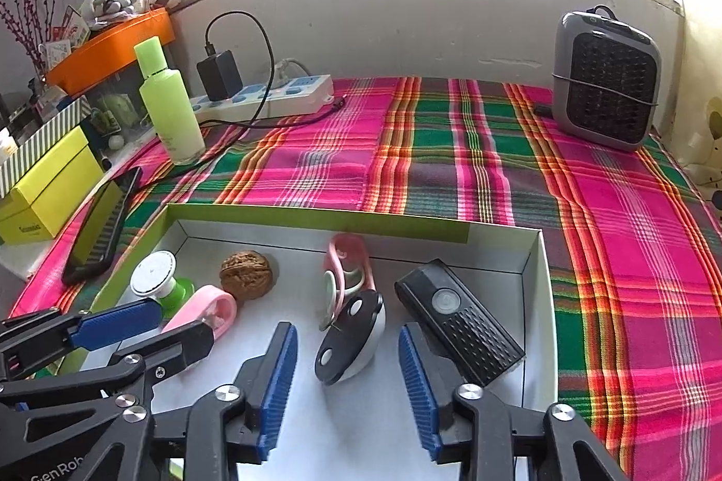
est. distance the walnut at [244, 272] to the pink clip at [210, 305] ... 2.6cm
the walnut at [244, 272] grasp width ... 2.9cm
